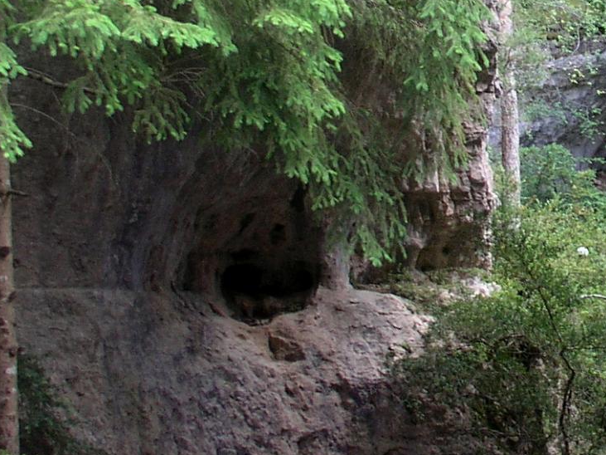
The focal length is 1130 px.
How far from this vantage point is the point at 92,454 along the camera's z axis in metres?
10.0

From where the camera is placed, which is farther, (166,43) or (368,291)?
(368,291)

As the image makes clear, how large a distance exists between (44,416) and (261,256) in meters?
3.58

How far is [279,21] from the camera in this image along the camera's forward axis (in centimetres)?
626

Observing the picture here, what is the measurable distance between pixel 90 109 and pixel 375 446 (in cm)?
440

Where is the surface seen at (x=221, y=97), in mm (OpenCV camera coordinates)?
(-528, -863, 7636)

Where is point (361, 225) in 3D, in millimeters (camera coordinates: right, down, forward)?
(459, -16, 8919)

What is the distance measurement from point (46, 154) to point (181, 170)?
1.21 metres

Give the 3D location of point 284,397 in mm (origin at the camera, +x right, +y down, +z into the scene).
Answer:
(-160, 1671, 11447)

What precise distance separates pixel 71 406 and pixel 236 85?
397 centimetres

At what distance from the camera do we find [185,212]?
11311 mm

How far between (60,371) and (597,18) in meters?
15.9

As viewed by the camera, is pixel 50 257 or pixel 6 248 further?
pixel 50 257

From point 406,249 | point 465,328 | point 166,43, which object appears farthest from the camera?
point 406,249

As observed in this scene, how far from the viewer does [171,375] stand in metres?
10.9

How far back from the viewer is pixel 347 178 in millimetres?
8719

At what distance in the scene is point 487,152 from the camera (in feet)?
46.1

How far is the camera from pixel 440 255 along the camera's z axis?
13455mm

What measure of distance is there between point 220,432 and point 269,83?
4.89 metres

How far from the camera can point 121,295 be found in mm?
10841

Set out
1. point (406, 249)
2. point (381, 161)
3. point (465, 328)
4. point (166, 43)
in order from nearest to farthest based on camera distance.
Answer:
point (166, 43), point (381, 161), point (465, 328), point (406, 249)

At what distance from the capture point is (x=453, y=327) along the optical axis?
1113cm
